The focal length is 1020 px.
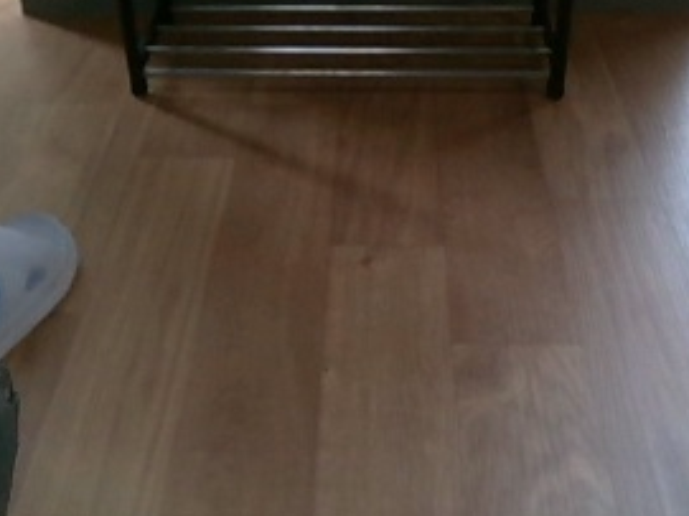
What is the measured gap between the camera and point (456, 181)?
1.03m

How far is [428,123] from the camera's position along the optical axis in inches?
44.40

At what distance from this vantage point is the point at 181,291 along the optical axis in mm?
897

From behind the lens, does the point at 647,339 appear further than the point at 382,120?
No

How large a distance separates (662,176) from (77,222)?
587 millimetres

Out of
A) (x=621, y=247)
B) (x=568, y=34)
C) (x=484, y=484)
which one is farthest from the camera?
(x=568, y=34)

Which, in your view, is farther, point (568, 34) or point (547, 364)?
point (568, 34)

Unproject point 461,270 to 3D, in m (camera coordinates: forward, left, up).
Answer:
(0.914, -0.105, -0.010)

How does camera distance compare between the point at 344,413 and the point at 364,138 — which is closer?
the point at 344,413

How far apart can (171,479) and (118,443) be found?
0.06 meters

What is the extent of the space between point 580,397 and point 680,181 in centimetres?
33.7

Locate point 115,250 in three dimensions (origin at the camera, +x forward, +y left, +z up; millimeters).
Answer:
(944, 212, 8)

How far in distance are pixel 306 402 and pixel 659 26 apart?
2.667ft

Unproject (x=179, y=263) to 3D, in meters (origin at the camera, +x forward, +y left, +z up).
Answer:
(0.926, 0.150, -0.004)

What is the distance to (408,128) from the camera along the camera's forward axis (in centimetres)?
111.8

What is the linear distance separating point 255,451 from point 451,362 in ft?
0.58

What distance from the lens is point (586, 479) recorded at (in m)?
0.73

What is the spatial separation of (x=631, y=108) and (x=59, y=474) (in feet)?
2.45

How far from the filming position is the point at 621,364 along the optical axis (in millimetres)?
817

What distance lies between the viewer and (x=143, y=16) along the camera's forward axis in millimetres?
1308

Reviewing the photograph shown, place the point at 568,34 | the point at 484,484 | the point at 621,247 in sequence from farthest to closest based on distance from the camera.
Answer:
the point at 568,34 > the point at 621,247 > the point at 484,484

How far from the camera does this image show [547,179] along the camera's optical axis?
1030 millimetres

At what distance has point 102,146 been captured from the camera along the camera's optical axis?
109.1 cm
